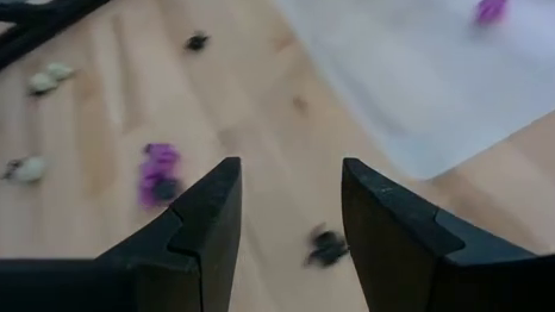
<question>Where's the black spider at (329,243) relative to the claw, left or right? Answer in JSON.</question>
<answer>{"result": "right"}</answer>
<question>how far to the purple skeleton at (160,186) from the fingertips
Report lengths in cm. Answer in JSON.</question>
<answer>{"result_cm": 22.2}</answer>
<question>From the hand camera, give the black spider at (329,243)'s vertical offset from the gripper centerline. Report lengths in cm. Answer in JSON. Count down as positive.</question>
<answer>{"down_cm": 10.4}</answer>
